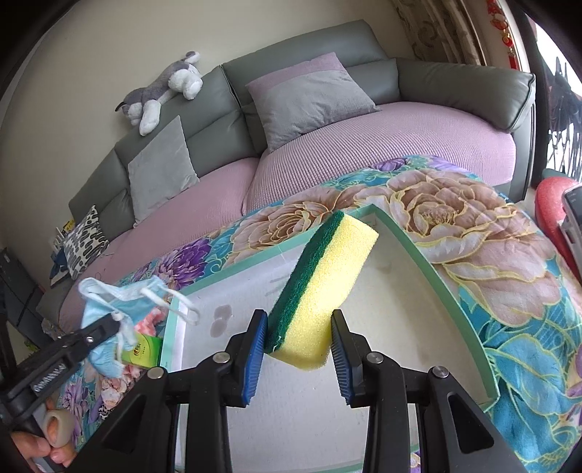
Operator: How far away does the point at (334, 261) sit from the point where this was shot?
Robot: 5 inches
Operator: At what distance from the camera does the point at (344, 382) appear?
[A] 5 inches
[B] 3 inches
Robot: B
Operator: Check whether the point at (108, 243) lies at a greater depth than the point at (297, 141).
[A] No
[B] Yes
Robot: B
